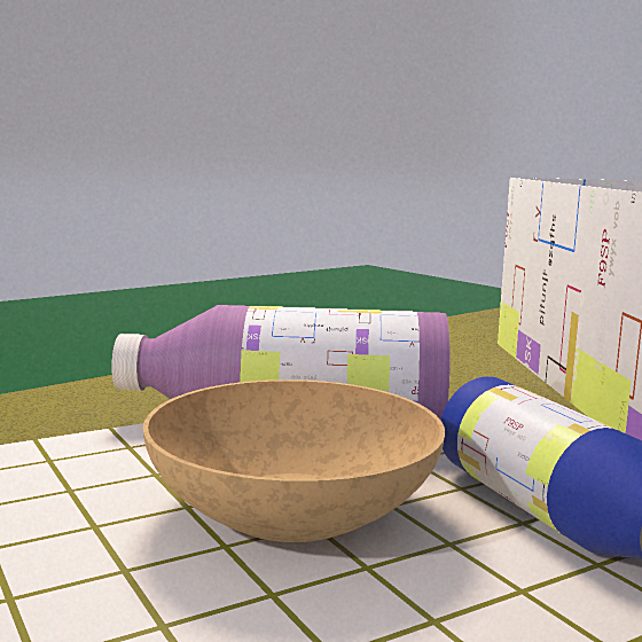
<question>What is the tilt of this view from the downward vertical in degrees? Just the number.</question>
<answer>78</answer>
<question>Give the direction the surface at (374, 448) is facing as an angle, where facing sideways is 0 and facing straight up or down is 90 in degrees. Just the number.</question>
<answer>44</answer>
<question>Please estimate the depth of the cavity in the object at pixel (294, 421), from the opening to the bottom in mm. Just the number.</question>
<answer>36</answer>
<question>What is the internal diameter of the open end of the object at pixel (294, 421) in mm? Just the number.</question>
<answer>116</answer>
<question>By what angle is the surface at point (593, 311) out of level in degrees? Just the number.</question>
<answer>90</answer>
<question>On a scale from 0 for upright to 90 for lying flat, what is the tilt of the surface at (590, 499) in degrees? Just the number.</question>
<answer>14</answer>
